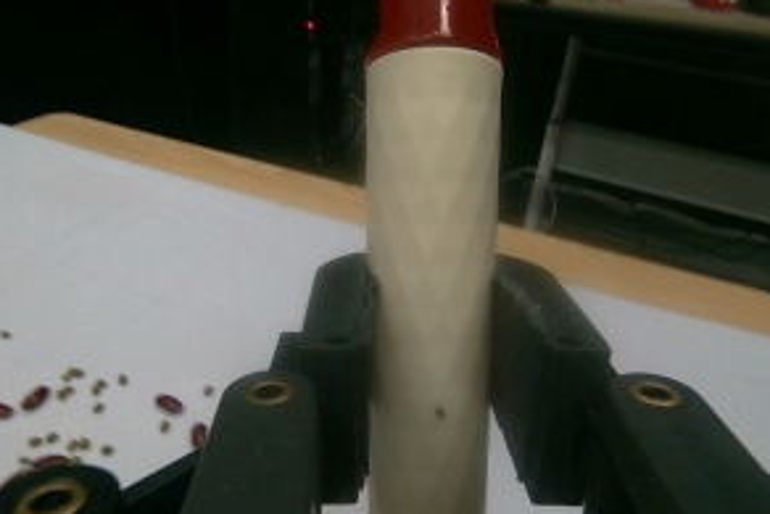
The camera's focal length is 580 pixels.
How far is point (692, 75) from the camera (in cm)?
136.4
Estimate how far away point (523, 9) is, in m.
0.997
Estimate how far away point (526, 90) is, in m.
1.608
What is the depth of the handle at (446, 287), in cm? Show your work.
Real span ≈ 1.8 cm
Edge pixels: (381, 287), (489, 287)
Apparent span = 489 - 381 = 108 px
Depth = focal length · real span / apparent span = 580 · 1.8 / 108 = 9.7 cm
